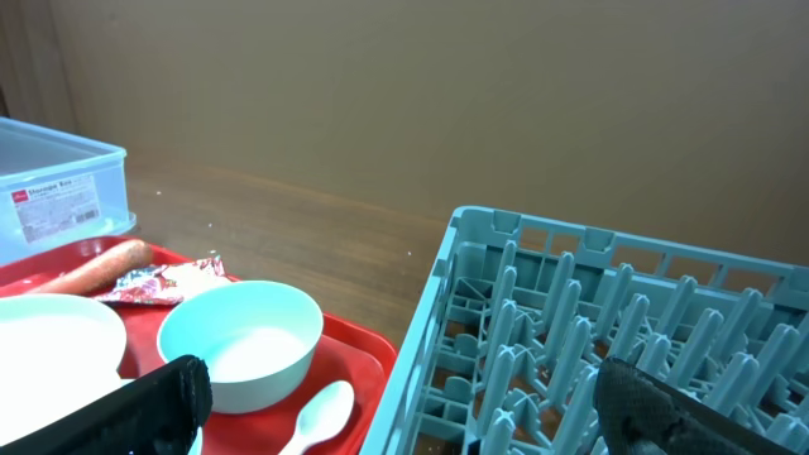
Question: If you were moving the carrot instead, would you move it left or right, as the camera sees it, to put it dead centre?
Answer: right

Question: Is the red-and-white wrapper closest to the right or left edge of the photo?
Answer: left

